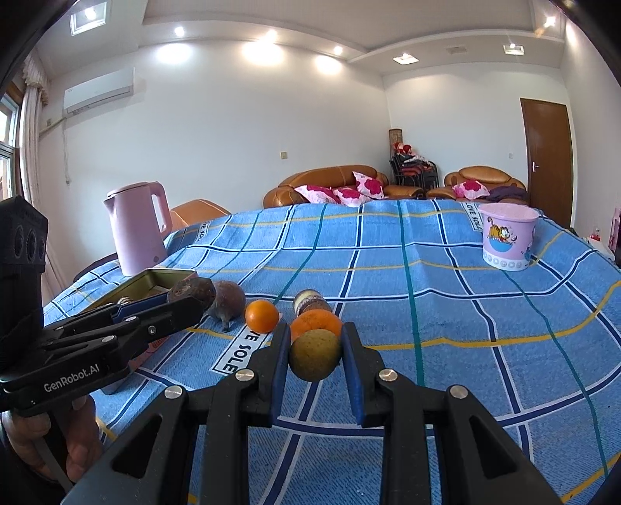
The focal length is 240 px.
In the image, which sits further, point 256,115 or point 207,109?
point 256,115

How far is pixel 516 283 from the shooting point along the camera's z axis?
0.226m

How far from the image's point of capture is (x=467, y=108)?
2.660 meters

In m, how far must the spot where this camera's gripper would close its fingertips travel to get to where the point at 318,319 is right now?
0.059

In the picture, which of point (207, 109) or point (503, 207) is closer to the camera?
point (503, 207)

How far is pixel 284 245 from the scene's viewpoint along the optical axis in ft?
1.482

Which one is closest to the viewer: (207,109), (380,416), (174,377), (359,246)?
(380,416)

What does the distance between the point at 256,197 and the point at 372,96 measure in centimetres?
298.1

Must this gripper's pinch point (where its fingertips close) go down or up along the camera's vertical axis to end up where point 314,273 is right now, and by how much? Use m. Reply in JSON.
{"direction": "up", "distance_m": 0.028}

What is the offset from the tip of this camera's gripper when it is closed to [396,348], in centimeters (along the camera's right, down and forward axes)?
(6.8, 3.1, 5.3)

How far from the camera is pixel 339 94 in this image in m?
2.977

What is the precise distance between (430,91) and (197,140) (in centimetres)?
386.3

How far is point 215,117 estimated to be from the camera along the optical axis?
2.050 m

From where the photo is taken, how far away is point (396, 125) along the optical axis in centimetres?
376.9

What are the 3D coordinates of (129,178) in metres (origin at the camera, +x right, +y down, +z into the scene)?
(-1.752, -0.847, 1.659)

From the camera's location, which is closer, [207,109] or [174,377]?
[174,377]

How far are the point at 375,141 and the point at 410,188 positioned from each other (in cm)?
117.9

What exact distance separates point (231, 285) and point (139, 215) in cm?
39.8

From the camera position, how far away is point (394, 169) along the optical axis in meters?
3.697

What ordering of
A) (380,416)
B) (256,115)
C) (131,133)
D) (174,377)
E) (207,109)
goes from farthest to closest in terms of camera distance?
(256,115), (207,109), (131,133), (174,377), (380,416)

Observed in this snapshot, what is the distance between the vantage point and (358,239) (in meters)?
0.420

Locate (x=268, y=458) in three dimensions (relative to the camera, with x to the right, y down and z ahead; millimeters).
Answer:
(-28, 118, 111)

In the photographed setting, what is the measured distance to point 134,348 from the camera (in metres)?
0.092

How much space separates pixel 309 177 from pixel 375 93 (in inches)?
100.91

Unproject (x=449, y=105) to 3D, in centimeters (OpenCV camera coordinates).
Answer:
(233.0, -276.7, 286.8)

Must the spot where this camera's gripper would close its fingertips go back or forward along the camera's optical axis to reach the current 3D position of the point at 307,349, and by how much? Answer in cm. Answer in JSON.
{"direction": "back", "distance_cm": 2.4}

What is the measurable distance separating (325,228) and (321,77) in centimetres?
354.6
